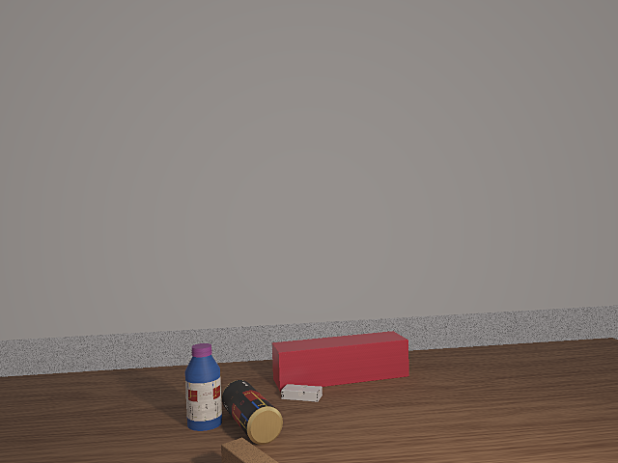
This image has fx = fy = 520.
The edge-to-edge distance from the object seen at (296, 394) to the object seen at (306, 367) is 0.9 cm.
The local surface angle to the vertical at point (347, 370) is 0°.
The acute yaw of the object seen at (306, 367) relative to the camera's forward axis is 76°.
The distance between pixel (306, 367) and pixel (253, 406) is 21.5 cm.
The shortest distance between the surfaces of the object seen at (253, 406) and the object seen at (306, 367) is 8.3 cm.
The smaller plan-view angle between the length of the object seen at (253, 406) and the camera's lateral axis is 65°.
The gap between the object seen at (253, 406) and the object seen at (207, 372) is 0.6 cm.
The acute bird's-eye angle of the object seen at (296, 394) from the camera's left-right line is 16°.
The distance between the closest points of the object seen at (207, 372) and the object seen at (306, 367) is 13.8 cm.
